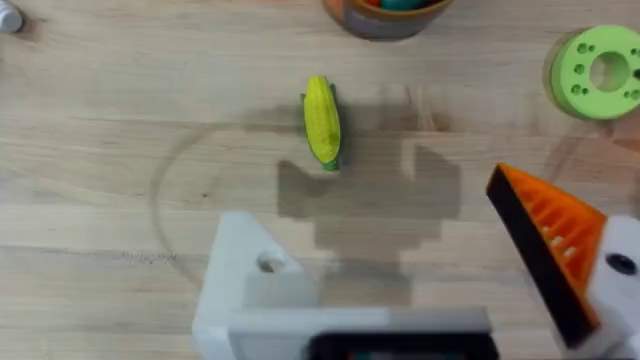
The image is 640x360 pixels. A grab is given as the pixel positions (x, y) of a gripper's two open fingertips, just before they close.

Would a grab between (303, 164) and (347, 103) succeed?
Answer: Yes

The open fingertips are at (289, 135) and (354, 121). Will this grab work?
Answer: Yes

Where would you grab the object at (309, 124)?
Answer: [[295, 127], [348, 125]]

